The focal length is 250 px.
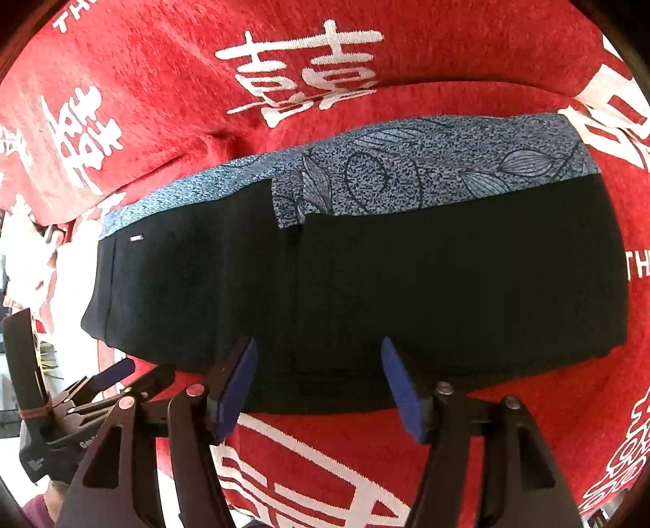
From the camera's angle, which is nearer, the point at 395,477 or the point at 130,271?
the point at 395,477

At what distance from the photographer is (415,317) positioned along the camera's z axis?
0.377ft

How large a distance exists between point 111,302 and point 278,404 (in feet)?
0.80

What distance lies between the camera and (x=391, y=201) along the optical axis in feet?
0.40

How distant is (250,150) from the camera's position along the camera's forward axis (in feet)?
0.84

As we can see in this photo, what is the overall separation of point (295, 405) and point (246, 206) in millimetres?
146

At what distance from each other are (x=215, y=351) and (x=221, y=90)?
0.25 m

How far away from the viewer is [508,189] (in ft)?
0.32

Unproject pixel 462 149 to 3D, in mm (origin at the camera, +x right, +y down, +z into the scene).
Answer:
(80, -71, 108)

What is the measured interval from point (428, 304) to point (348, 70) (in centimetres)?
19.7

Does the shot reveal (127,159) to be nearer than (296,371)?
No

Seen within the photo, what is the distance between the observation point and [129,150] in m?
0.23

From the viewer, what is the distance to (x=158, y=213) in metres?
0.22

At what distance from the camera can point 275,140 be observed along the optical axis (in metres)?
0.24

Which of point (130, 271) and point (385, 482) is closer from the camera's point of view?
point (385, 482)

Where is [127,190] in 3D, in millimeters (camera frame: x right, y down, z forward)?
(-312, -142, 302)

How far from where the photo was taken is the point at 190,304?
19.3 cm

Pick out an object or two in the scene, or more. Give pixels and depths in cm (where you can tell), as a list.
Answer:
- pants (365, 293)
- blue-grey patterned waistband (427, 174): 11.3 cm
